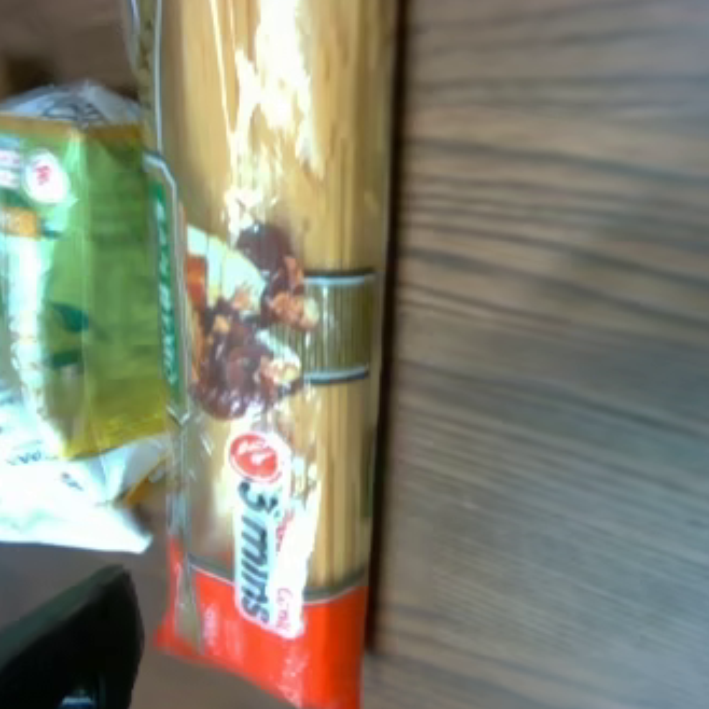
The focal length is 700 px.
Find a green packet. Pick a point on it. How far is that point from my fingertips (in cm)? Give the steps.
Where the fingertips would meet: pixel (425, 607), depth ~ 9.5 cm
Green packet: pixel (61, 134), depth ~ 20.1 cm
Forward = object depth - fingertip depth = 20.1 - 9.5 = 10.6 cm
Right of the fingertips ~ -10.6 cm
Down from the fingertips ~ -9.7 cm
Distance = sqrt(forward**2 + right**2 + down**2) = sqrt(10.6**2 + (-10.6)**2 + (-9.7)**2) = 17.9 cm
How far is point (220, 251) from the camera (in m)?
0.18
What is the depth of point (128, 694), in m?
0.09
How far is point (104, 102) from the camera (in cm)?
21.3
